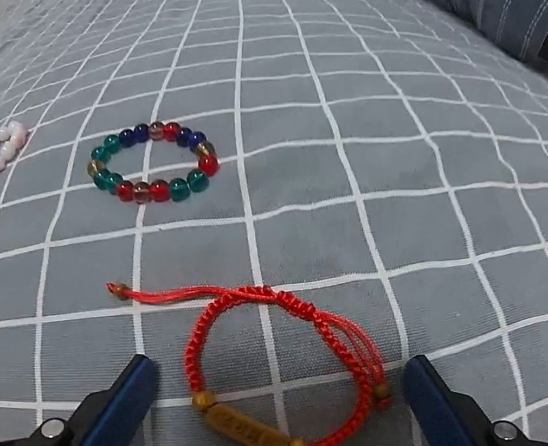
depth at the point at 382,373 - 10.6 centimetres
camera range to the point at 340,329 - 11.6 centimetres
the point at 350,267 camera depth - 12.9 centimetres
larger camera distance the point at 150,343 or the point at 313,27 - the point at 313,27
